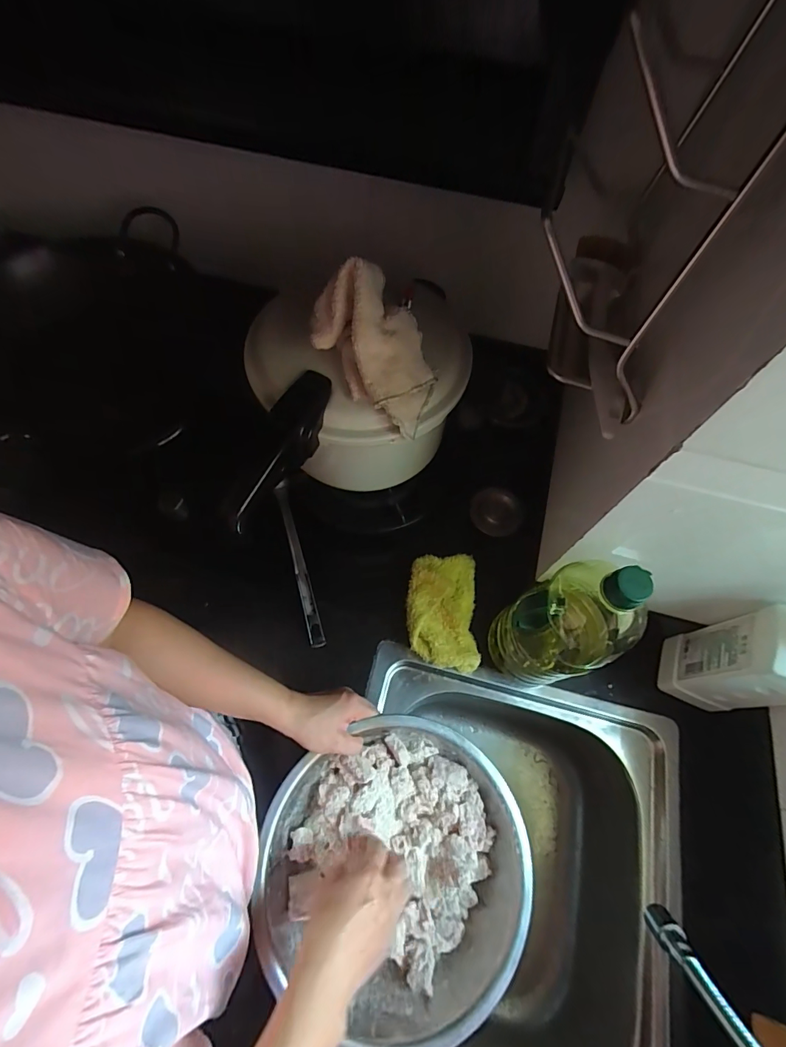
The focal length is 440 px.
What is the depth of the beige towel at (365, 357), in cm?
45.1
